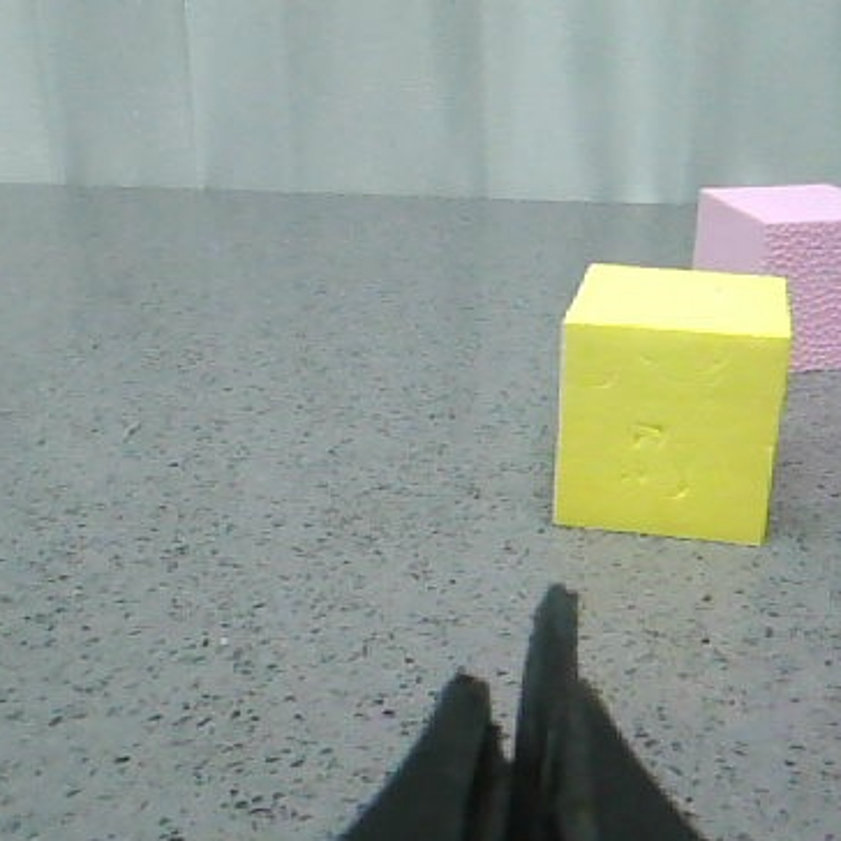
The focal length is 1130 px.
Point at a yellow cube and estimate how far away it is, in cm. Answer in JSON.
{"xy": [675, 356], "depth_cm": 29.8}
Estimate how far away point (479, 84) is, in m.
0.705
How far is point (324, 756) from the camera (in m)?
0.233
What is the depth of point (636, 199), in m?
0.737
